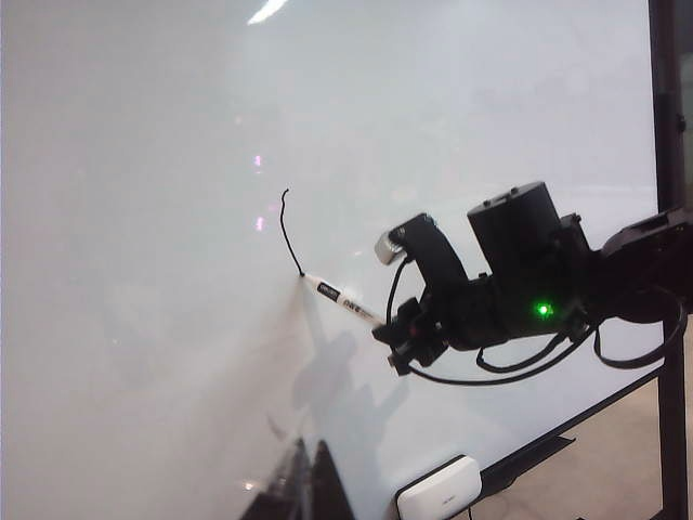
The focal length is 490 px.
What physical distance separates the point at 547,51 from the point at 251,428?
620 millimetres

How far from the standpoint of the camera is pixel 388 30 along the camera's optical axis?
0.57 metres

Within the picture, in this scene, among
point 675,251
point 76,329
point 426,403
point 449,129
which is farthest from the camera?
point 426,403

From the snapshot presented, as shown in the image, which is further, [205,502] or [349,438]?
[349,438]

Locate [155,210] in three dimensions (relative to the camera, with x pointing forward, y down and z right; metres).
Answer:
(0.489, -0.050, -0.199)

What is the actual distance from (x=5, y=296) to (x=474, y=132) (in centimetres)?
54.7

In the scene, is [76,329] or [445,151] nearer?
[76,329]

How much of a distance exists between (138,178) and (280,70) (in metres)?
0.18

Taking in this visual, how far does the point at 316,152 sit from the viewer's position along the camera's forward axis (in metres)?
0.55

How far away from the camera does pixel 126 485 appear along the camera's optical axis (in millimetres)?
516

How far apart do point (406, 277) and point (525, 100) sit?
29.4 cm

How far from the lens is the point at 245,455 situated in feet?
1.87

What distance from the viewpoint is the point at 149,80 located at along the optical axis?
0.47 meters

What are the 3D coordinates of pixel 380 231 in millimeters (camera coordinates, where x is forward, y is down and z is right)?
(603, -37, 30)

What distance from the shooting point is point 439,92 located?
1.996ft

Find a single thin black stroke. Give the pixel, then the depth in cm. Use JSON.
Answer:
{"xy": [283, 226], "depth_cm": 54.8}

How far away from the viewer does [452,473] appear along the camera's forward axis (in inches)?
26.82

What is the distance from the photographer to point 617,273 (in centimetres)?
33.5
